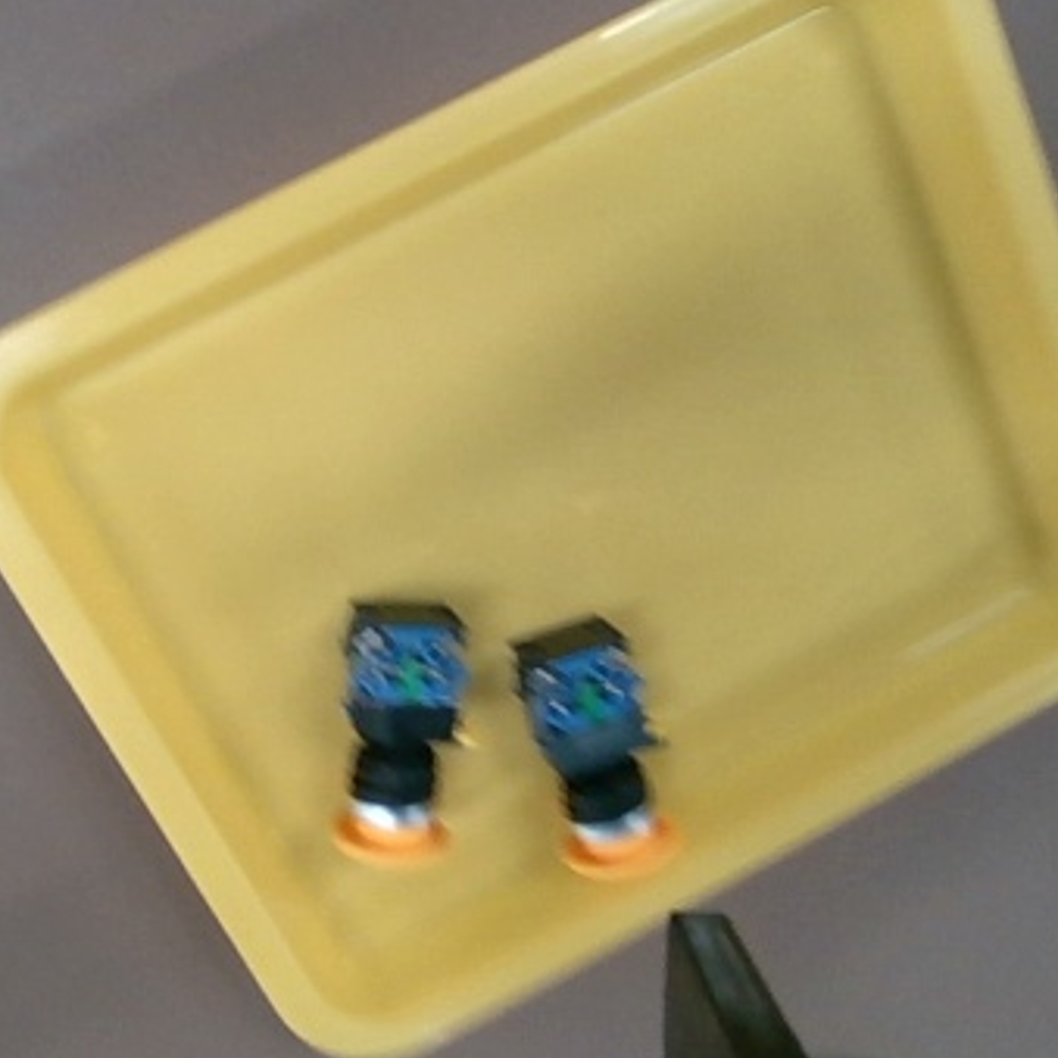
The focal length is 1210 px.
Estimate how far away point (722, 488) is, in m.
0.41
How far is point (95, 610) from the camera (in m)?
0.37
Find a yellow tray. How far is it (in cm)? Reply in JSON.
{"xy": [691, 338], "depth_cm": 39.4}
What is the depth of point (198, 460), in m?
0.38
